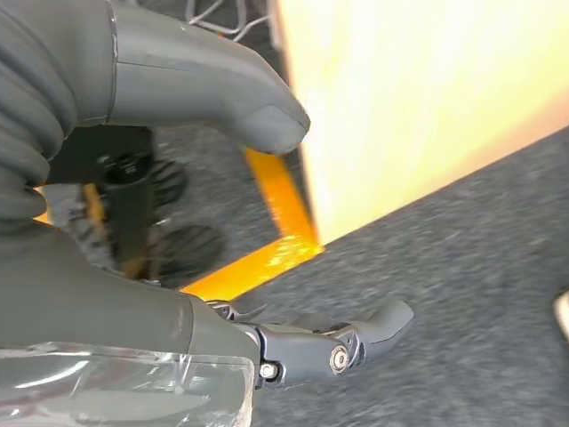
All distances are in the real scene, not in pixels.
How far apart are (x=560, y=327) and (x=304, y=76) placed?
0.666m

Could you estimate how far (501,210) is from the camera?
0.715m

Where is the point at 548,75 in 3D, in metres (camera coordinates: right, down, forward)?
(0.342, -0.179, 0.470)

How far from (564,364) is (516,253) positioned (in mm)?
203

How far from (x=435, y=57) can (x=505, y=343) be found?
0.546m

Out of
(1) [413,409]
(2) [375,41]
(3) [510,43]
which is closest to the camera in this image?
(2) [375,41]

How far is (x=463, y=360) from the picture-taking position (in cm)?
64.3

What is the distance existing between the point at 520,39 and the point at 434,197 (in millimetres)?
405

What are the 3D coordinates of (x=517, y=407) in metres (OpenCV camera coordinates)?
(0.394, 0.328, 0.611)

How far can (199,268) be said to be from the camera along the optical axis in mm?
734

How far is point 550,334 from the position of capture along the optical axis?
25.09 inches

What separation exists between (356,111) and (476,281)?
48.6 cm

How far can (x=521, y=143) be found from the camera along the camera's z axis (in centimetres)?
71.0

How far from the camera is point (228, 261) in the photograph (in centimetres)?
74.6

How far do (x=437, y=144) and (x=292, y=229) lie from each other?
0.329 metres

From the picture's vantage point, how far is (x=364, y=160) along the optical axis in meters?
0.464

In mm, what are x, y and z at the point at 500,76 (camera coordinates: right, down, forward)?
(244, -155, 415)

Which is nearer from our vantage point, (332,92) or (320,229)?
(332,92)

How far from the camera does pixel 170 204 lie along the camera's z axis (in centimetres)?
79.6

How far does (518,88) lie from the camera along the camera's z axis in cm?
46.9

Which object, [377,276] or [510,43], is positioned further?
[377,276]

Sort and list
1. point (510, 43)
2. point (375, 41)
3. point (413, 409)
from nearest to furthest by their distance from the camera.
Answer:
point (375, 41)
point (510, 43)
point (413, 409)

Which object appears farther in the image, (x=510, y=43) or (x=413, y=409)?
(x=413, y=409)
